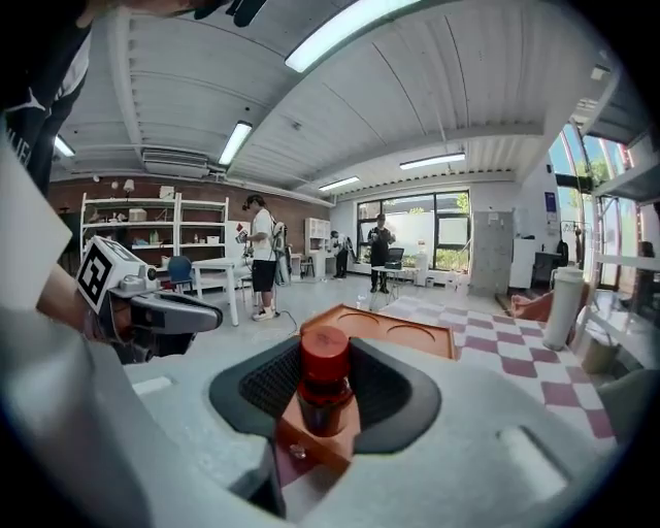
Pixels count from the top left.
Between the spot at 434,261 and the spot at 345,187, the nearer to the camera turns out to be the spot at 434,261.
Between the spot at 290,226 and the spot at 231,298, the nearer to the camera turns out to be the spot at 231,298.
Between the spot at 436,178 and the spot at 376,189, the nearer to the camera turns out to be the spot at 436,178.
The camera is separated from the spot at 296,123 by 6.4 ft.
